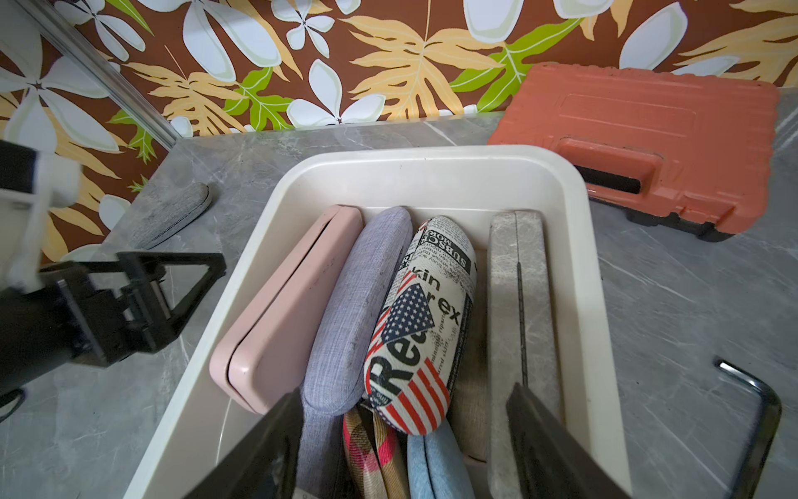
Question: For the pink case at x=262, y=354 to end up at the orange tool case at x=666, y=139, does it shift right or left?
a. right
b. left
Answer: a

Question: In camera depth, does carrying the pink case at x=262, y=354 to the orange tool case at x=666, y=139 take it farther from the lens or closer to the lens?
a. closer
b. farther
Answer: b

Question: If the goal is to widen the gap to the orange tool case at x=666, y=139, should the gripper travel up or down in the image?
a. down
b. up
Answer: a

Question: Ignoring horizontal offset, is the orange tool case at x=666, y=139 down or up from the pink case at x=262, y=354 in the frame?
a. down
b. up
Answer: b

